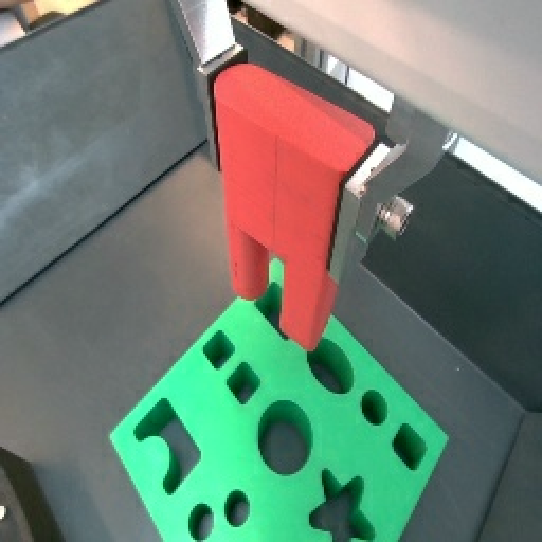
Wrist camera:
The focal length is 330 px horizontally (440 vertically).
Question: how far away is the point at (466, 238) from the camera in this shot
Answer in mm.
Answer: 340 millimeters

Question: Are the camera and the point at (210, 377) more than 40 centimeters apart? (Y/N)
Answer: N

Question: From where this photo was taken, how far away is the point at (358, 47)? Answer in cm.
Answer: 7.6 centimeters

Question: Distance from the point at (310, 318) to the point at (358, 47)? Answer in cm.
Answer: 10.2 centimeters

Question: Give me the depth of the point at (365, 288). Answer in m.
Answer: 0.451 meters

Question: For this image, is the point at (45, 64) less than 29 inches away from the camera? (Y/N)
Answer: Y

